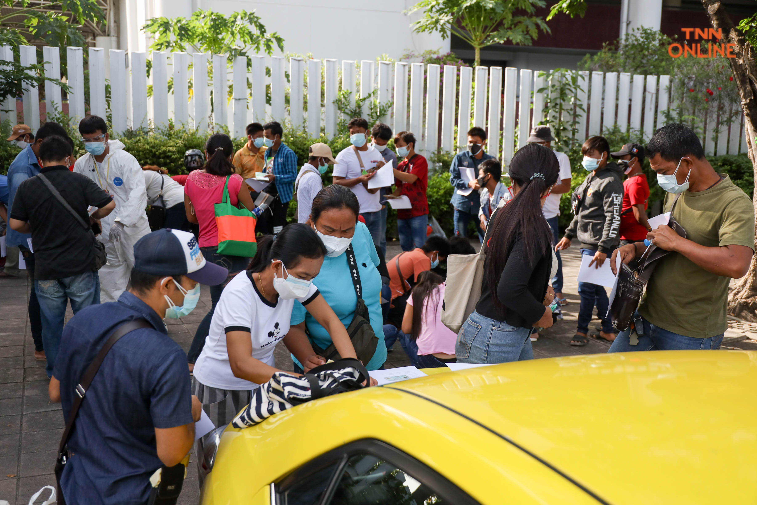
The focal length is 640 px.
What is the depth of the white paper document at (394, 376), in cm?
256.4
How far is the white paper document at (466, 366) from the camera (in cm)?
243.2
